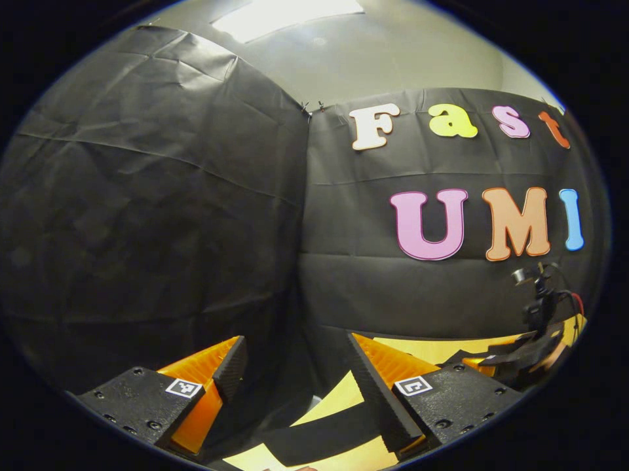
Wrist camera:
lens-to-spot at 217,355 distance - 10.3 centimetres.
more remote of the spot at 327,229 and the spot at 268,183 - The spot at 327,229.
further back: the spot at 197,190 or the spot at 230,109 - The spot at 230,109.
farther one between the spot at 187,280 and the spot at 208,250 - The spot at 208,250.
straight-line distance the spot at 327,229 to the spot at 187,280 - 66.7 centimetres.
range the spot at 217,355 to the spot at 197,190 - 41.8 centimetres.
